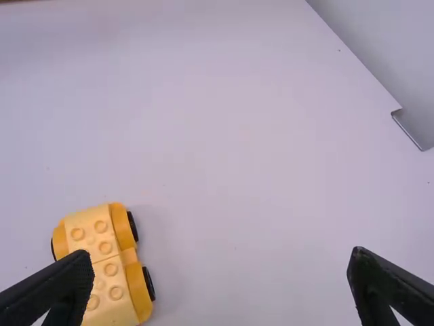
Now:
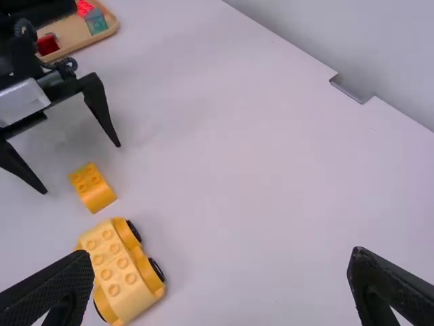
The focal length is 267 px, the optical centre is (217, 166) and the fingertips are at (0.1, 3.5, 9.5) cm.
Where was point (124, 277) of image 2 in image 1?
[108, 288]
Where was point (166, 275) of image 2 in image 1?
[157, 292]
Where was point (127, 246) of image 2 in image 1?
[120, 245]
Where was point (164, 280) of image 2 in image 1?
[154, 298]
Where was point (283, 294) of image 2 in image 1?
out of view
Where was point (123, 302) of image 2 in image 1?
[100, 321]
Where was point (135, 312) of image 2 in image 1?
out of view
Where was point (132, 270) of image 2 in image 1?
[120, 283]
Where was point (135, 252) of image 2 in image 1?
[127, 255]
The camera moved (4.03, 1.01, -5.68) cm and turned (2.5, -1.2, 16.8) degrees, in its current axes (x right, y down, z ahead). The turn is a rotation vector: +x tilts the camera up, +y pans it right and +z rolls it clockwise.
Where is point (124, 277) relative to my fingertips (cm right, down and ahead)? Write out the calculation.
Same point in image 1: (108, 288)
Lens distortion: small
With the camera's turn undone = (108, 288) rotated by (-2.5, 1.2, -16.8) degrees = (154, 328)
Shift in y = 328 - 277 = 51 px
Pixels from centre = 328 - 166 = 162 px
Depth = (focal length · move down - pixels from centre · move ahead) / shift = (267 · 1.01 - 162 · (-5.68)) / 51 = (269.67 - (-920.16)) / 51 = 1189.83 / 51 = 23.3 cm
Right of the camera = (x - centre x) · depth / focal length = (124 - 217) · 23.3 / 267 = -8.1 cm
Down from the camera = (y - centre y) · depth / focal length = (277 - 166) · 23.3 / 267 = 9.7 cm
Offset = (right, down, depth) - fingertips = (-8.1, 9.7, 23.3) - (0.1, 3.5, 9.5) = (-8.2, 6.2, 13.8) cm
Between the fingers? no
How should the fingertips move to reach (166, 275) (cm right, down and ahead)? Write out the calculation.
Same point in image 1: (157, 292)
Lens distortion: small
With the camera's turn undone = (157, 292) rotated by (-2.5, 1.2, -16.8) degrees = (203, 318)
Shift in y = 318 - 275 = 43 px
Pixels from centre = 318 - 166 = 152 px
Depth = (focal length · move down - pixels from centre · move ahead) / shift = (267 · 1.01 - 152 · (-5.68)) / 43 = (269.67 - (-863.36)) / 43 = 1133.03 / 43 = 26.3 cm
Right of the camera = (x - centre x) · depth / focal length = (166 - 217) · 26.3 / 267 = -5.0 cm
Down from the camera = (y - centre y) · depth / focal length = (275 - 166) · 26.3 / 267 = 10.7 cm
Offset = (right, down, depth) - fingertips = (-5.0, 10.7, 26.3) - (0.1, 3.5, 9.5) = (-5.1, 7.2, 16.8) cm
Between the fingers? no
